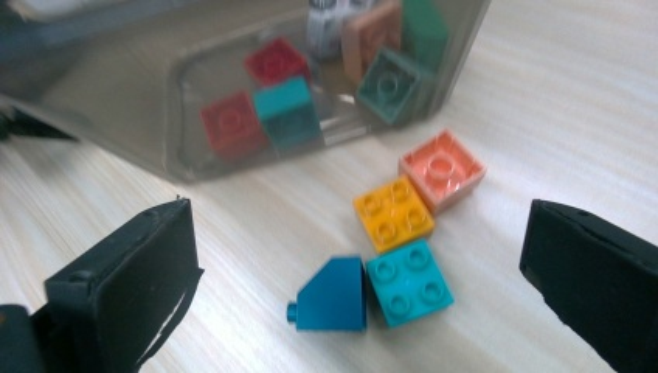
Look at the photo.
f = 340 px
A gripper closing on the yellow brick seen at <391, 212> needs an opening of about 0.033 m.
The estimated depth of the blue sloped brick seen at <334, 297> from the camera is 0.148 m.
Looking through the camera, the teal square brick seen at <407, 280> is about 0.157 m away.
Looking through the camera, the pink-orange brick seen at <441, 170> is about 0.177 m away.
